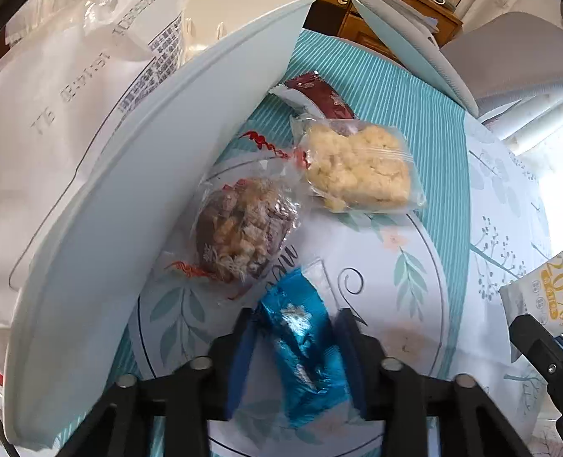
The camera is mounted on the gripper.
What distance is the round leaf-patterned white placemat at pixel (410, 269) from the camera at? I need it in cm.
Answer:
15.1
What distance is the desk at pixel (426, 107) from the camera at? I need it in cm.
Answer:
23.0
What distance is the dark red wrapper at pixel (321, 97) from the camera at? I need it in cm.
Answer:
17.0
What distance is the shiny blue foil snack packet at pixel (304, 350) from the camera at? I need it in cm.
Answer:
10.2
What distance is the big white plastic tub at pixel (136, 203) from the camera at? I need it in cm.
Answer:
8.0
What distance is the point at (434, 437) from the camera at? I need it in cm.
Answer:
10.5
